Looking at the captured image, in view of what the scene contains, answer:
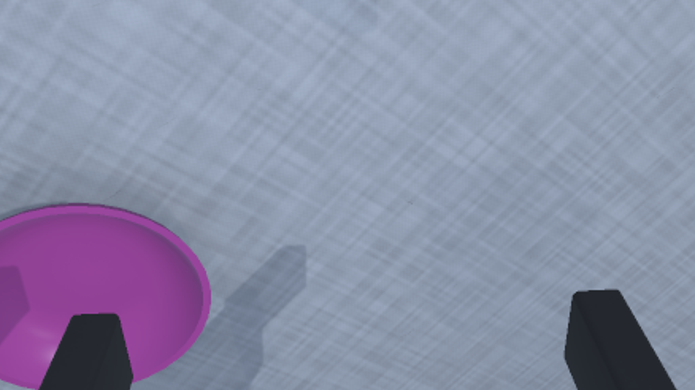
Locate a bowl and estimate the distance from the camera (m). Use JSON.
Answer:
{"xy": [64, 276], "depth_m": 0.276}

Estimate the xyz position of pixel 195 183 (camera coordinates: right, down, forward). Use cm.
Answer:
(-5.7, -0.5, 26.9)

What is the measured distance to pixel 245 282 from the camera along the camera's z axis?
0.305m

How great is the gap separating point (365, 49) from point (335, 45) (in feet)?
0.037

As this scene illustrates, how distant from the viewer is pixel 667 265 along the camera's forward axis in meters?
0.362

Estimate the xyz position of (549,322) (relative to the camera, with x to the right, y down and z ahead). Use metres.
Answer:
(0.102, 0.064, 0.368)

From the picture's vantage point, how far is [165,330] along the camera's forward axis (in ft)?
0.964

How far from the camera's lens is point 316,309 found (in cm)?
32.4

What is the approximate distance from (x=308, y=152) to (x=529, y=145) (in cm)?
9.1

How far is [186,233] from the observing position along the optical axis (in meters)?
0.282

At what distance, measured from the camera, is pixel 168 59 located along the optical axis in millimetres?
237

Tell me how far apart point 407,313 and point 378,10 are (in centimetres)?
15.3

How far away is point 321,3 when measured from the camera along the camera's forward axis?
0.777ft

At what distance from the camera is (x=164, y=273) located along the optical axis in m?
0.285
